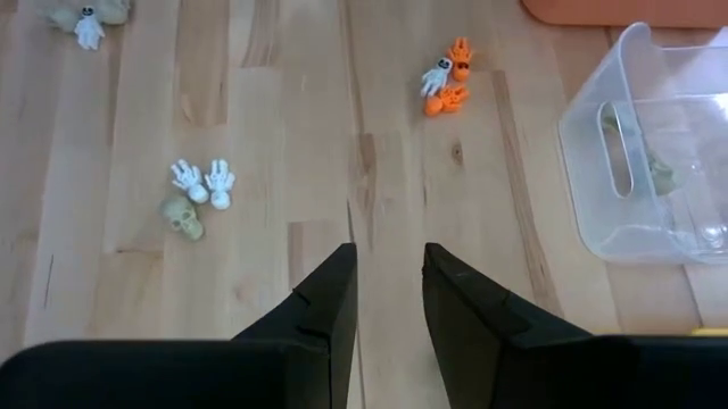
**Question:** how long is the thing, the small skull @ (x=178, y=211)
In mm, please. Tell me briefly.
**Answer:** It comes to about 35 mm.

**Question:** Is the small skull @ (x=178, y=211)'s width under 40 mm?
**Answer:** yes

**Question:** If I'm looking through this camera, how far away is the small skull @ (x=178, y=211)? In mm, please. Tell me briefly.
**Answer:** About 248 mm.

